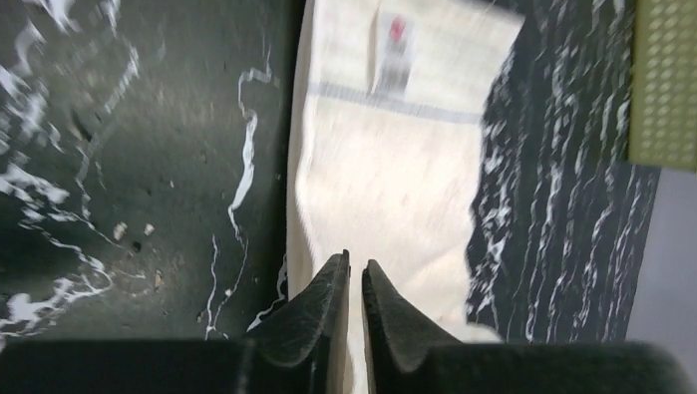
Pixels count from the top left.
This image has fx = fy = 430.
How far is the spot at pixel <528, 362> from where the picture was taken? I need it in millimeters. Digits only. 32
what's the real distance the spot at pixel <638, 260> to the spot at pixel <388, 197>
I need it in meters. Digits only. 0.652
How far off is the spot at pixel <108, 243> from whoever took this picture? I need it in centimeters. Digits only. 18.3
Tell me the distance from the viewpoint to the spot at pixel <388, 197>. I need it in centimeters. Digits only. 26.6
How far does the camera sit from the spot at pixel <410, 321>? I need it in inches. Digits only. 3.4
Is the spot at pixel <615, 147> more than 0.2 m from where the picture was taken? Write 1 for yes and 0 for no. 1
